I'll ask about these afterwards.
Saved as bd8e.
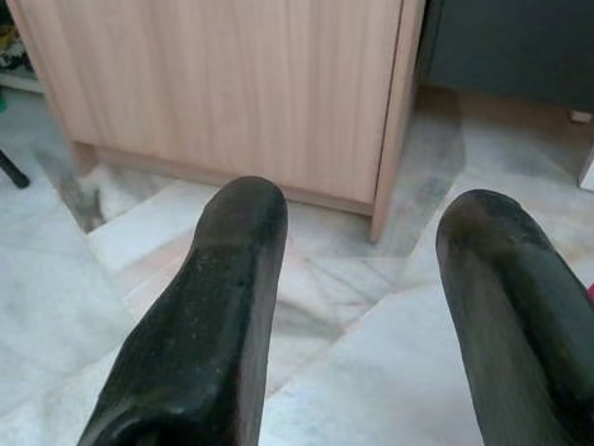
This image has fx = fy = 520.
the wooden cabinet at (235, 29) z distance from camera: 65.6 cm.
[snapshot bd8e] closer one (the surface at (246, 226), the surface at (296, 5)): The surface at (246, 226).
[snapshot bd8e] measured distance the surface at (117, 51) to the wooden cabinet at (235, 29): 19.8 cm.
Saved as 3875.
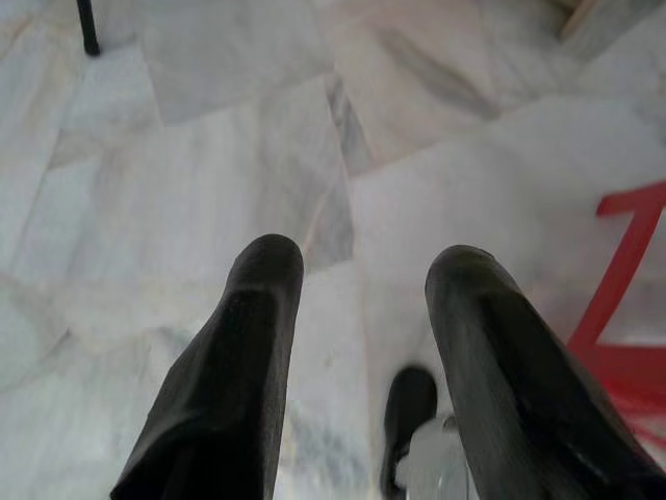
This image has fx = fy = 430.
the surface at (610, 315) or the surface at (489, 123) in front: The surface at (610, 315).
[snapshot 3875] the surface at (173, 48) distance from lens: 79.5 cm.
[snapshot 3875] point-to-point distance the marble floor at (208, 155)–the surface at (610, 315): 63.5 cm.
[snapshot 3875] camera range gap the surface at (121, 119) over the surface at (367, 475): 16.1 cm.
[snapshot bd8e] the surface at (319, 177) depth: 79.8 cm.
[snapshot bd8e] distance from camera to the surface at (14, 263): 84.2 cm.
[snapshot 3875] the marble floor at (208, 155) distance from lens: 72.3 cm.
